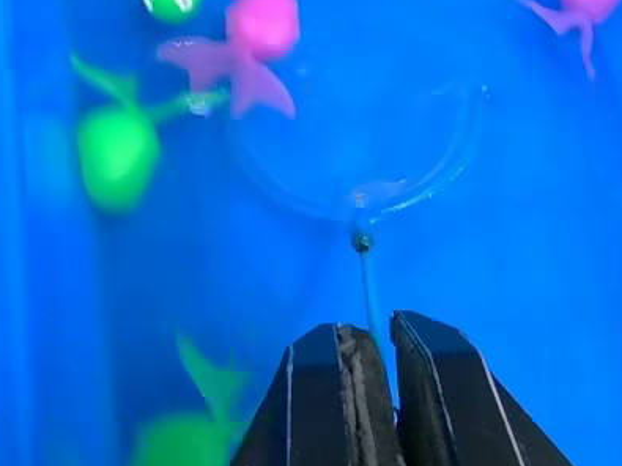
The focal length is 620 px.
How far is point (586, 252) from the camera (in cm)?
16.9
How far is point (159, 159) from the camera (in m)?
0.153
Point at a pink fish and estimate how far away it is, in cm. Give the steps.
Location: (262, 19)
Endpoints: (161, 46), (290, 50)
Size in pixels = √((290 − 161)² + (50 − 46)²) = 129 px
True size ≈ 3.3 cm
Distance from the camera = focal length × true size / size in pixels = 620 × 3.3 / 129 = 15.9 cm
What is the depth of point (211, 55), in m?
0.159
